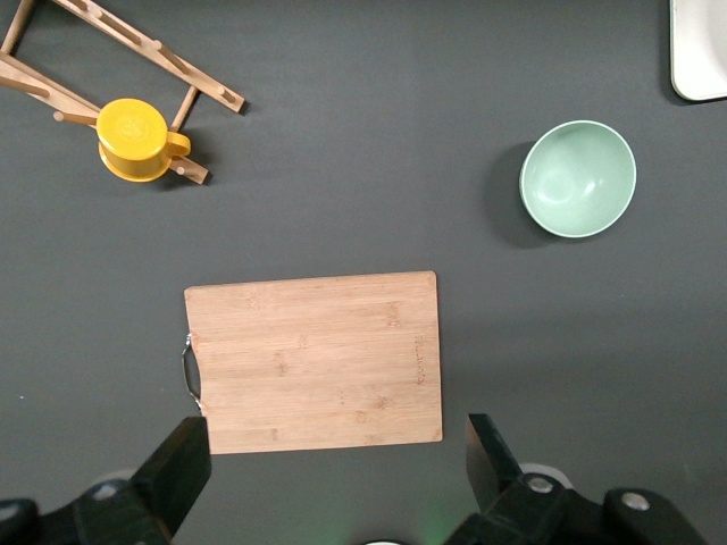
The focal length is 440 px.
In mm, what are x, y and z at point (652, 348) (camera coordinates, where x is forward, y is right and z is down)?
(601, 393, 97)

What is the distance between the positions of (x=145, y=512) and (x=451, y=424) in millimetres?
573

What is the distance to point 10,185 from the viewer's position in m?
0.568

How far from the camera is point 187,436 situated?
0.134 metres

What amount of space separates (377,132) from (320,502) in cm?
52.6

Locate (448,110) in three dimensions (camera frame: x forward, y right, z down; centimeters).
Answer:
(55.1, 10.2, -20.9)

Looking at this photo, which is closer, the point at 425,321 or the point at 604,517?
the point at 604,517

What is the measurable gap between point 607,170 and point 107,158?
1.930 ft

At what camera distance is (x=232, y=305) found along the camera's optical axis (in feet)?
1.906

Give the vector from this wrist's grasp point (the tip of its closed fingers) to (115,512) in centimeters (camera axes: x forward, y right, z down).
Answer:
(-6.7, -4.6, -1.0)

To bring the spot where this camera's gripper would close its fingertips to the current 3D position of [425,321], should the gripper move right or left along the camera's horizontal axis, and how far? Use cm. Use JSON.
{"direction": "right", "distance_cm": 8.7}

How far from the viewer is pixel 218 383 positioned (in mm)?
600

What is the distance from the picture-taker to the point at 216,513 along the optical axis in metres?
0.644

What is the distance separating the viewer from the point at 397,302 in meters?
0.578

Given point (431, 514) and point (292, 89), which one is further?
point (431, 514)

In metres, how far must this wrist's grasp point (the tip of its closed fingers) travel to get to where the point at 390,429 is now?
0.471

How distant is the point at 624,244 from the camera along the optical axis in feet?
1.896

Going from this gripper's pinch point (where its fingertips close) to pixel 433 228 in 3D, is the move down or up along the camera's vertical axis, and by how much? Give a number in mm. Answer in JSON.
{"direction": "up", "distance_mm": 126}

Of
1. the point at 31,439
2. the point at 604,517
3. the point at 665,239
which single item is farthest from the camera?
the point at 31,439

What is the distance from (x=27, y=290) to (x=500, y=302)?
2.094 feet

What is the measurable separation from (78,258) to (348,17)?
18.41 inches

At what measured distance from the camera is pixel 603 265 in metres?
0.582

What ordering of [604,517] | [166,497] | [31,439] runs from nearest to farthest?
[604,517] → [166,497] → [31,439]

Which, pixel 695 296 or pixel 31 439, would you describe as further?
pixel 31 439

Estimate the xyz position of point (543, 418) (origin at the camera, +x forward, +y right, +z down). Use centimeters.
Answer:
(61.8, 24.9, 19.9)

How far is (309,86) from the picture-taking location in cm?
54.7

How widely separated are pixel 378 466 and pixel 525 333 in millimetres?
280
